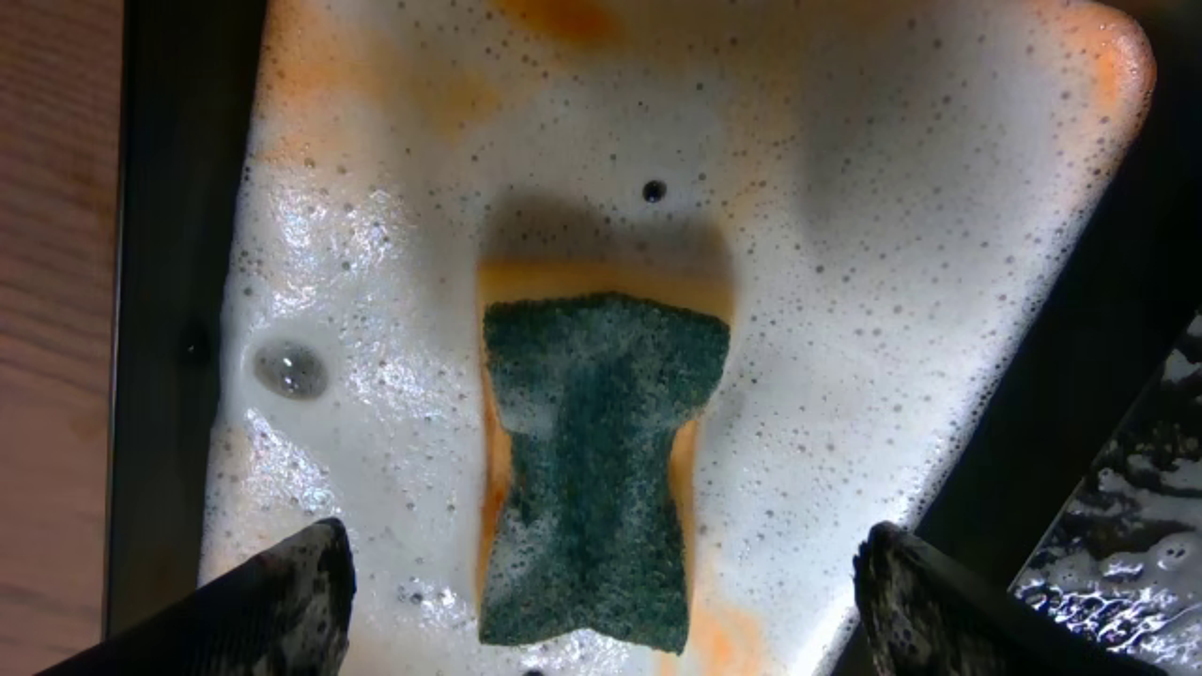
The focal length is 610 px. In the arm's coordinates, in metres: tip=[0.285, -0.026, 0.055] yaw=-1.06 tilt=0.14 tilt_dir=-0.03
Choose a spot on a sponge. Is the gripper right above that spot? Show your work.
Sponge: pixel (603, 353)
Going straight down, the gripper lands at: (588, 439)
Offset right in the picture ≈ 0.003 m
Offset up in the picture ≈ 0.019 m
Picture right, in the arm's axes = (cos(yaw), sin(yaw)) = (cos(-1.06), sin(-1.06)) = (0.489, -0.872)
Picture up, in the arm's axes = (-sin(yaw), cos(yaw)) = (0.872, 0.489)
Move = offset right × picture right + offset up × picture up = 0.003 × (0.489, -0.872) + 0.019 × (0.872, 0.489) = (0.018, 0.007) m
Target = tip + move = (0.285, -0.026) + (0.018, 0.007) = (0.303, -0.019) m
Distance to move = √(0.018² + 0.007²) = 0.019 m
Lined up (within 0.02 m)? 0.019 < 0.02, so yes
